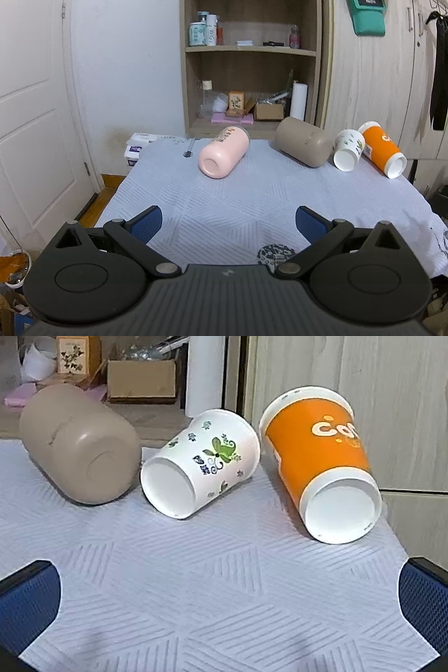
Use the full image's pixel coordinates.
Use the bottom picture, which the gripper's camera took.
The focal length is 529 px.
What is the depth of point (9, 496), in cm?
40.8
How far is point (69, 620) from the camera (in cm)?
28.1
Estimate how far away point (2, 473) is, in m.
0.44
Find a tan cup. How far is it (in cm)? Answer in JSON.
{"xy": [82, 454], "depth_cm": 37.7}
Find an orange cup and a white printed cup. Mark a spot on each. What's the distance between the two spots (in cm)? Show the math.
Orange cup: at (323, 461), depth ≈ 37.6 cm
White printed cup: at (201, 462), depth ≈ 38.5 cm
Offset across the image ≈ 8.8 cm
Depth offset = 38.5 - 37.6 = 0.9 cm
Total distance = √(offset across the image² + depth offset²) = √(8.8² + 0.9²) = 8.8 cm
